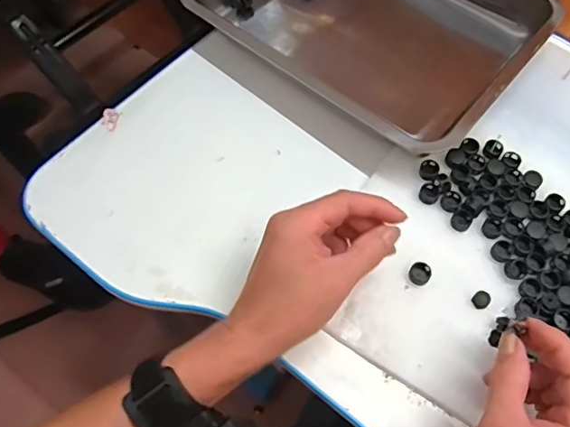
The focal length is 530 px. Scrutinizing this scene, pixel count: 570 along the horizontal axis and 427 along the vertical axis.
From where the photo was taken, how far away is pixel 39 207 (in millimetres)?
479

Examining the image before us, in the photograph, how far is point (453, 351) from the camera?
39.4 cm

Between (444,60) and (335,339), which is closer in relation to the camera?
(335,339)

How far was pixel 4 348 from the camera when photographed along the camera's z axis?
3.657ft

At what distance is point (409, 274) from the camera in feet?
1.379

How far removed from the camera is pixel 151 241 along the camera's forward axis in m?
0.455

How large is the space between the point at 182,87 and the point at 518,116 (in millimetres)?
320

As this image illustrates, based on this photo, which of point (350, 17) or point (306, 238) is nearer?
point (306, 238)

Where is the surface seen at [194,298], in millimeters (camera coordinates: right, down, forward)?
(-70, 68, 434)

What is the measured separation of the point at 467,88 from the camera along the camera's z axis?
50.0cm

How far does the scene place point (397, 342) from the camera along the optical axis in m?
0.402

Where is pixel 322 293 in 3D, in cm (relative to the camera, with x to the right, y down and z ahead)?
(2.5, 5.2, 34.5)

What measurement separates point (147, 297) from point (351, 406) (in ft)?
0.594

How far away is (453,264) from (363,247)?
0.111m

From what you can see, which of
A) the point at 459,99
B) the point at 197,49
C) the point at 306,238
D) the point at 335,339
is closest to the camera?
the point at 306,238

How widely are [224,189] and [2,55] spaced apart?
108.5 cm

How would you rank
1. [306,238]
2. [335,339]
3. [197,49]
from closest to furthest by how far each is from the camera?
[306,238] < [335,339] < [197,49]

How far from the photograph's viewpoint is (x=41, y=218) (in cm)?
47.4

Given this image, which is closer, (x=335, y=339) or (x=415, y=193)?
(x=335, y=339)

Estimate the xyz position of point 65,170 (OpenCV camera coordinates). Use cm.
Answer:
(-19.0, -3.8, 49.4)

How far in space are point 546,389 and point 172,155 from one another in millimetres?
358

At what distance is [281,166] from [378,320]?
0.164 metres

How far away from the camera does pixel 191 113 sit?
0.514 meters
